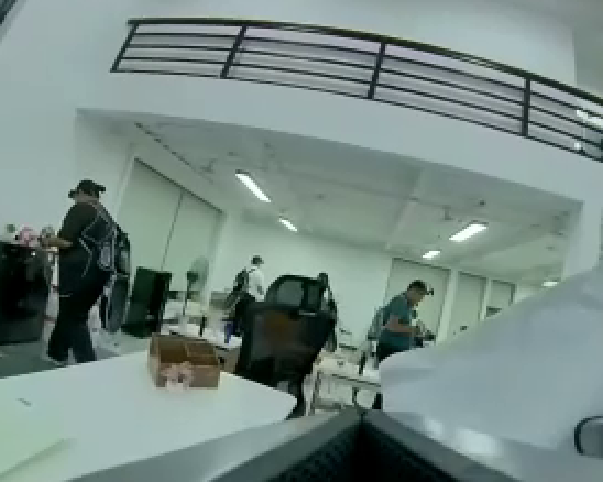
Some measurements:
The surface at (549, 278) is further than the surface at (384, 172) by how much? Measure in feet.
approx. 2.5ft

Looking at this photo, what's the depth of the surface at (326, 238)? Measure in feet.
approx. 18.9ft

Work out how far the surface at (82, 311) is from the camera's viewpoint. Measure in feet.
approx. 8.2ft

